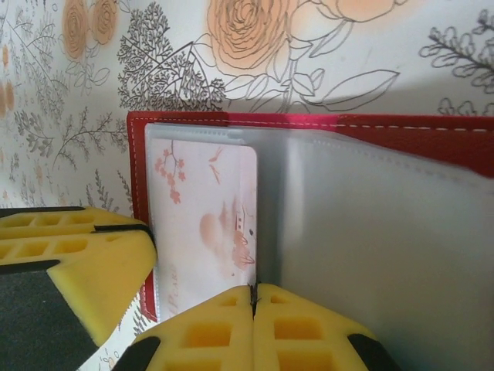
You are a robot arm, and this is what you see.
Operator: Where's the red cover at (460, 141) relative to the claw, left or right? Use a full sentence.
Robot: To center on the red cover, the arm must translate right.
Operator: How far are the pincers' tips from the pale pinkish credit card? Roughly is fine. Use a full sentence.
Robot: Right now, the pale pinkish credit card is 4 centimeters from the gripper tips.
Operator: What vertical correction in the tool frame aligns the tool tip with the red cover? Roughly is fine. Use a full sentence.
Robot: On the wrist cam picture, the red cover is away from where the fingers aim, vertically, by 5 centimeters up.
